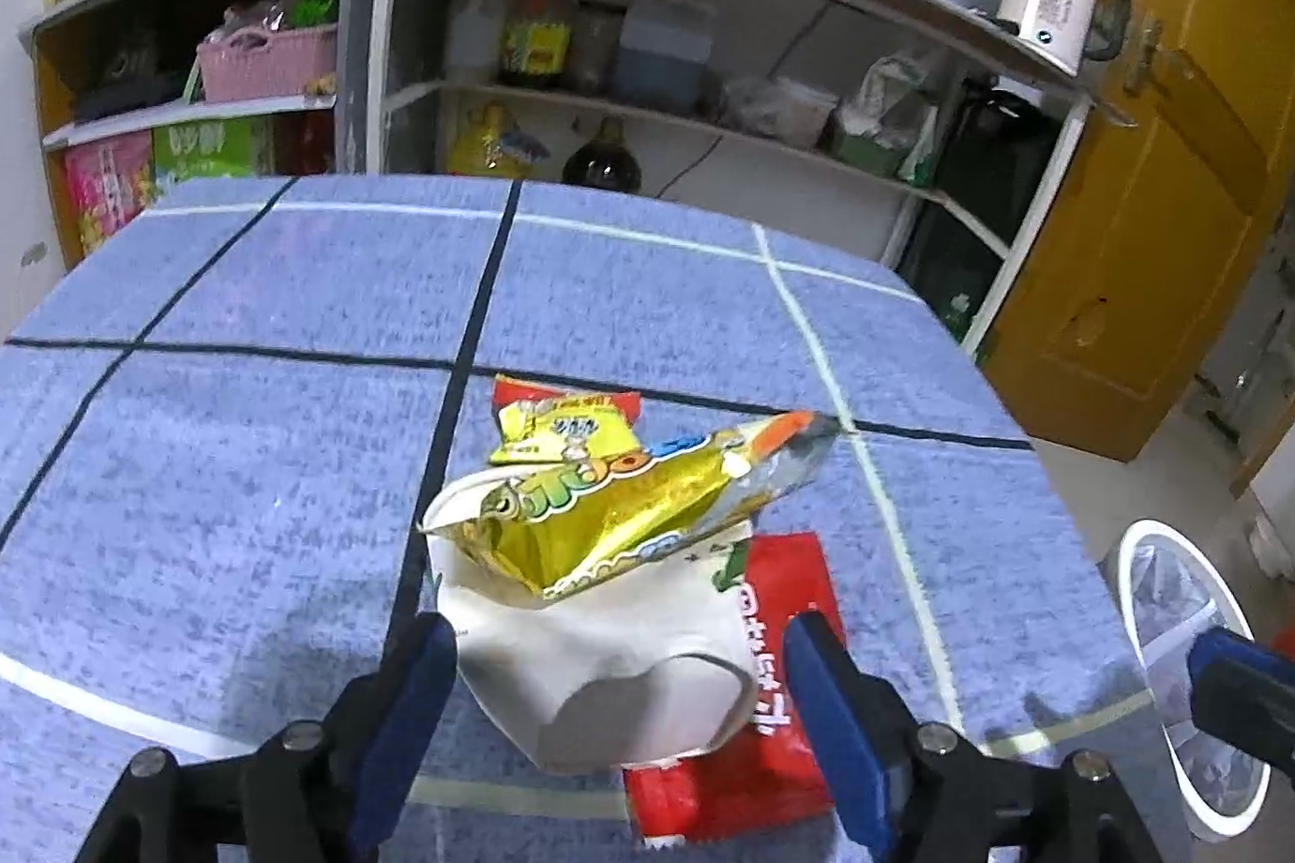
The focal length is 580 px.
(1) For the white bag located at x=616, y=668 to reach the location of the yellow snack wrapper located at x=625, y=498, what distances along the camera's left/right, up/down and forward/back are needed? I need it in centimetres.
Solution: Right by 0.2 cm, up by 3.2 cm, forward by 2.6 cm
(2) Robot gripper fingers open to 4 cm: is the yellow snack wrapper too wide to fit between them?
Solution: No
